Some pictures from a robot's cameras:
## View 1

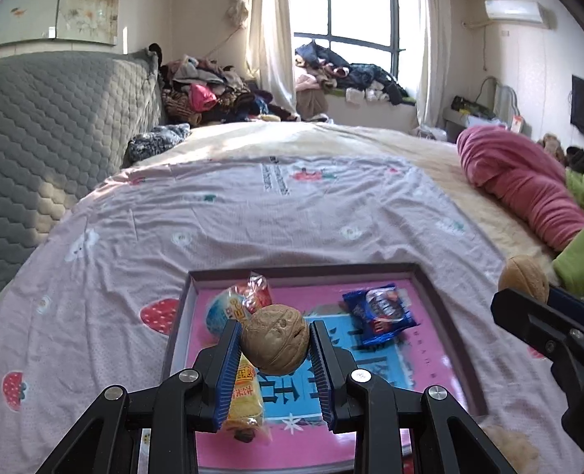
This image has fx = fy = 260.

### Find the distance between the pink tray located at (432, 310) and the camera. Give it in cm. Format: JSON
{"estimate_cm": 27.7}

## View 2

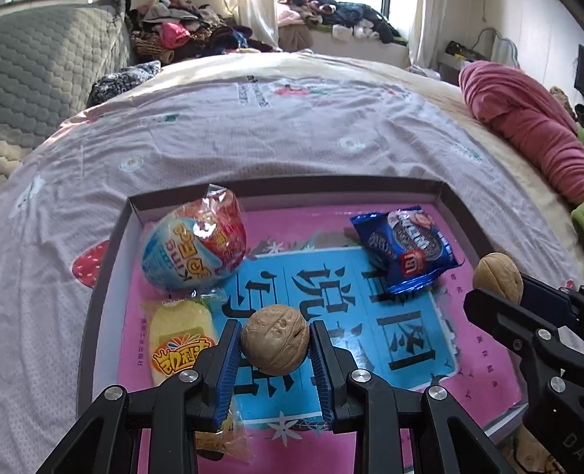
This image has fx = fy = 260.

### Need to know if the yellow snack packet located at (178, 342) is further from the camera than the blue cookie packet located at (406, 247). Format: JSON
{"estimate": false}

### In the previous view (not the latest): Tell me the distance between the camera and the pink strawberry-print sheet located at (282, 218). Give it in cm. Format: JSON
{"estimate_cm": 43.7}

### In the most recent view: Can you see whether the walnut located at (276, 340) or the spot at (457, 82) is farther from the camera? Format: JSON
{"estimate": "spot at (457, 82)"}

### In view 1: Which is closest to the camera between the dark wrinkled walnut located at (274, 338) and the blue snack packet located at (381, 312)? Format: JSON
{"estimate": "dark wrinkled walnut"}

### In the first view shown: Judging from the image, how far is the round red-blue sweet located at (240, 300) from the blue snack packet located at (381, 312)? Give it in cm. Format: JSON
{"estimate_cm": 15.0}

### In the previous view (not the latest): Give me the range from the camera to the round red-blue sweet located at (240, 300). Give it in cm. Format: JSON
{"estimate_cm": 23.6}

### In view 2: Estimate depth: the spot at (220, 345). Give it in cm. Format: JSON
{"estimate_cm": 9.2}

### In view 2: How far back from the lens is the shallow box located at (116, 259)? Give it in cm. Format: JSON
{"estimate_cm": 15.5}

